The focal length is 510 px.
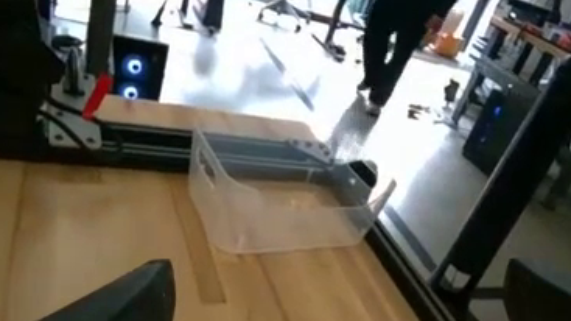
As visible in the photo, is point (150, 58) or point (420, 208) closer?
point (150, 58)

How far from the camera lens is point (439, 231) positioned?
2.47m

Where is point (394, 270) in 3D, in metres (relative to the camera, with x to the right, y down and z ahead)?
(0.114, 0.115, 0.519)

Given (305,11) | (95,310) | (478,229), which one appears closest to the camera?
(95,310)

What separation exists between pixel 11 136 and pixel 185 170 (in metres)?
0.18

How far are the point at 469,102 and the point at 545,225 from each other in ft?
4.56

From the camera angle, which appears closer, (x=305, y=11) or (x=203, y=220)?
(x=203, y=220)

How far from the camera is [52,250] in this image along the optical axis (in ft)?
1.37

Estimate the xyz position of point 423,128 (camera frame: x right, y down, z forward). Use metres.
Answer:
(1.032, -0.234, 3.760)

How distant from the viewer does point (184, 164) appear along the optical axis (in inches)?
22.78

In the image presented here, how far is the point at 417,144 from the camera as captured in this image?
3.44m

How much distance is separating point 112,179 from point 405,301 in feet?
1.06

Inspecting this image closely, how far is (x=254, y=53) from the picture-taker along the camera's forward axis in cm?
399.9

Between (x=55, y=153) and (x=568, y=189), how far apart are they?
3616mm

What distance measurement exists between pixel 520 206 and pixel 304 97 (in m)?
2.08

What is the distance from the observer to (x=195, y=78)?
3.17 m

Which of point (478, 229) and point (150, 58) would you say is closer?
point (478, 229)

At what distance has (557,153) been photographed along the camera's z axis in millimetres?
1497

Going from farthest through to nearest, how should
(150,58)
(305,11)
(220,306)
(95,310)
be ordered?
1. (305,11)
2. (150,58)
3. (220,306)
4. (95,310)

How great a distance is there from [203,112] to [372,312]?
39.6 centimetres

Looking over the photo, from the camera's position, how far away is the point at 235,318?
1.339 ft

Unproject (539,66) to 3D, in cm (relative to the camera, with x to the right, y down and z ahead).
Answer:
(179.5, -66.5, 355.5)

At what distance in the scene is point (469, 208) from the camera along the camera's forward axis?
280.7 cm
